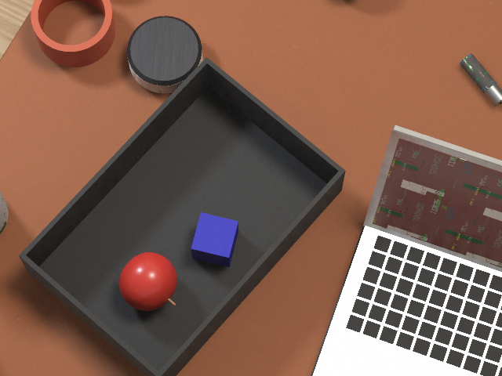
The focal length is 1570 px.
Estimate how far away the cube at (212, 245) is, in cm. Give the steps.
Physical span ≈ 5.2 cm
Edges: (209, 261), (220, 217)
Span in pixels = √((220 - 209)² + (261 - 217)²) = 45 px
Distance from the camera = focal length × physical span / span in pixels = 1570 × 5.2 / 45 = 181.4 cm
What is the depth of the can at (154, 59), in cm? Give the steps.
Physical span ≈ 8.8 cm
Edges: (135, 80), (188, 24)
Span in pixels = √((188 - 135)² + (80 - 24)²) = 77 px
Distance from the camera = focal length × physical span / span in pixels = 1570 × 8.8 / 77 = 179.4 cm
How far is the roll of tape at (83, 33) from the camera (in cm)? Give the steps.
Physical span ≈ 9.1 cm
Edges: (35, 33), (114, 33)
Span in pixels = 114 - 35 = 79 px
Distance from the camera = focal length × physical span / span in pixels = 1570 × 9.1 / 79 = 180.8 cm
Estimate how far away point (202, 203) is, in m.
1.751
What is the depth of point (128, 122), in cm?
178.2
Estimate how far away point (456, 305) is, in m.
1.706
